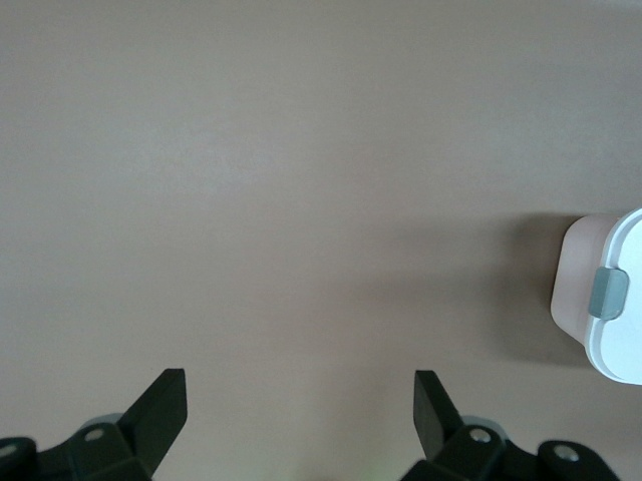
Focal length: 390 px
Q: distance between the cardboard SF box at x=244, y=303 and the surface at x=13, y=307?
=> This photo doesn't show any cardboard SF box.
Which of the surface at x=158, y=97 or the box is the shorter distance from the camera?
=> Closer: the box
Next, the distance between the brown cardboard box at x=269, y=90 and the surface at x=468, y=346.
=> I don't see the brown cardboard box anywhere in the frame.
